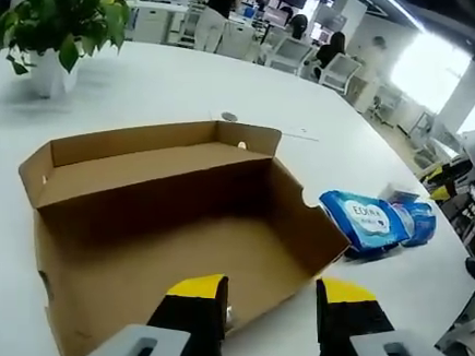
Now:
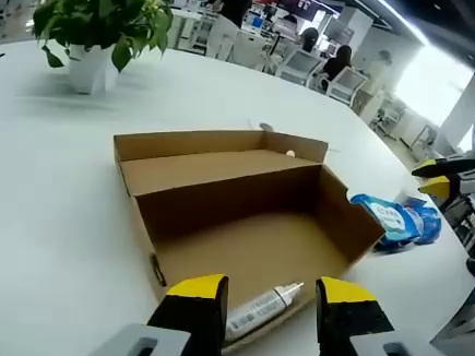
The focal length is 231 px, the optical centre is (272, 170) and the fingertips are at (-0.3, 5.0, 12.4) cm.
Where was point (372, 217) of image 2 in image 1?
[333, 223]
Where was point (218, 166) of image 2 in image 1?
[155, 165]
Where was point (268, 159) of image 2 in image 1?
[209, 154]
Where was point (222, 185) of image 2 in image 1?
[148, 186]
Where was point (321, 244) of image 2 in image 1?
[275, 254]
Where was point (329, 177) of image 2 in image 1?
[280, 173]
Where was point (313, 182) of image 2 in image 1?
[264, 180]
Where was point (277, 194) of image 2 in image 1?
[223, 195]
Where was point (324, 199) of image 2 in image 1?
[276, 200]
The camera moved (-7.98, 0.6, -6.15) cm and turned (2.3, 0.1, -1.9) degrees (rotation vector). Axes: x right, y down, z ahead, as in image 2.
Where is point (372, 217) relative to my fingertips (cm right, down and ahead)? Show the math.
Same point in image 1: (333, 223)
Lens distortion: too large to triangulate
Depth ~ 31.8 cm
Right of the camera ~ 15.1 cm
Down from the camera ~ 7.0 cm
From the fingertips = (right, down, depth) - fingertips = (15.1, 7.0, 31.8) - (-0.3, 5.0, 12.4) = (15.4, 2.0, 19.4) cm
Is that point where the fingertips would close? no
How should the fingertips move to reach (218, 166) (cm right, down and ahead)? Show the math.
Same point in image 1: (155, 165)
Lens distortion: too large to triangulate
Depth ~ 30.9 cm
Right of the camera = (x - centre x) * depth / focal length = (218 - 272) * 30.9 / 231 = -7.2 cm
Down from the camera = (y - centre y) * depth / focal length = (166 - 170) * 30.9 / 231 = -0.5 cm
From the fingertips = (right, down, depth) - fingertips = (-7.2, -0.5, 30.9) - (-0.3, 5.0, 12.4) = (-6.9, -5.5, 18.5) cm
Is that point where the fingertips would close? no
